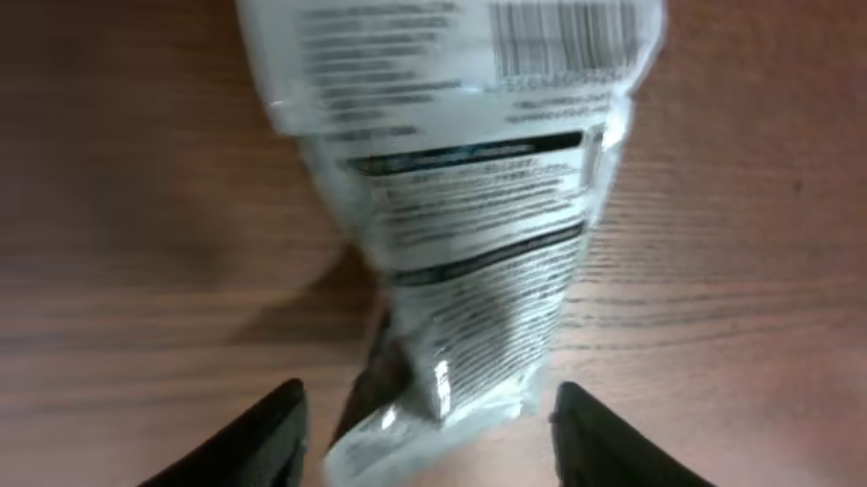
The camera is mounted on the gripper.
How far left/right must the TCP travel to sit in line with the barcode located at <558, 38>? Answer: Right 0.024m
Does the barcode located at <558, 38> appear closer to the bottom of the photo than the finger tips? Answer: No
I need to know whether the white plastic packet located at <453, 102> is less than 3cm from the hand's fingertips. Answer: No
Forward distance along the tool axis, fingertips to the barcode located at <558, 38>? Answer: 0.017m
